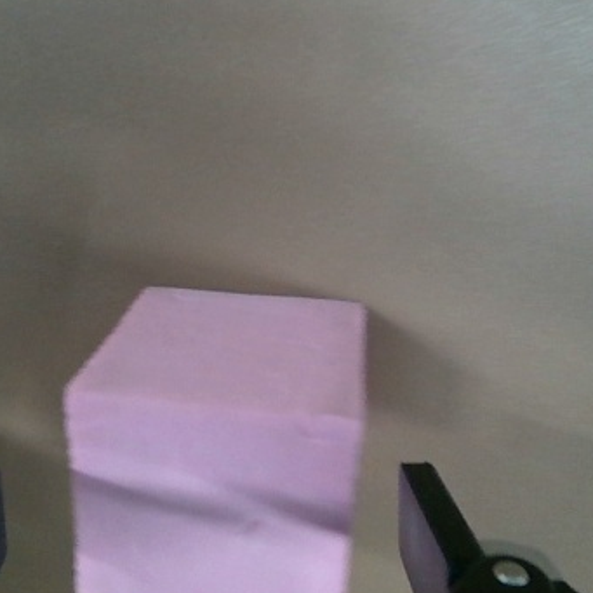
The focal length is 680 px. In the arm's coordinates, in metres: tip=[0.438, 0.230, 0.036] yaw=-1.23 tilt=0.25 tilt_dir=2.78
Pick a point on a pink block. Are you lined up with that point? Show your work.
Pink block: at (219, 479)
Where the gripper would land: (203, 473)
Gap right in the picture: about 0.010 m
Gap up in the picture: about 0.018 m
Picture right, in the arm's axes = (cos(yaw), sin(yaw)) = (cos(-1.23), sin(-1.23)) = (0.334, -0.942)
Picture up, in the arm's axes = (-sin(yaw), cos(yaw)) = (0.942, 0.334)
Move = gap right * picture right + gap up * picture up = 0.010 * (0.334, -0.942) + 0.018 * (0.942, 0.334) = (0.020, -0.003) m
New position = tip + move = (0.438, 0.230) + (0.020, -0.003) = (0.458, 0.227) m
Length of the move = sqrt(0.020^2 + (-0.003)^2) = 0.02022 m
Lined up (within 0.02 m)? 0.02022 >= 0.02, so no
